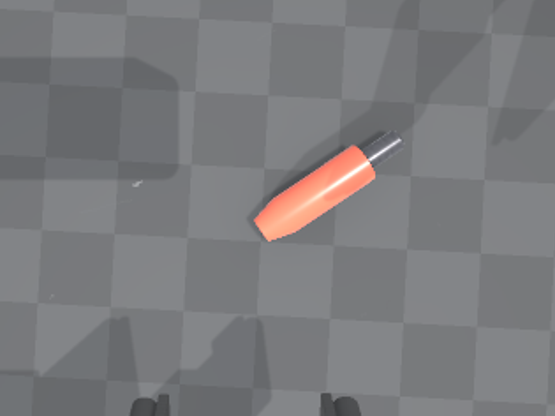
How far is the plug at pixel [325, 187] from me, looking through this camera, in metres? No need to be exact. 0.14 metres.
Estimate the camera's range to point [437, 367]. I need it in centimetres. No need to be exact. 15 centimetres.
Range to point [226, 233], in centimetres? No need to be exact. 14 centimetres.
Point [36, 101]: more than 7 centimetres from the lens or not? Yes.
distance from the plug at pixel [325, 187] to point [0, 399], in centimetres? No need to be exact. 10 centimetres.
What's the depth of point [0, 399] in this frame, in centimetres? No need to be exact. 14 centimetres.
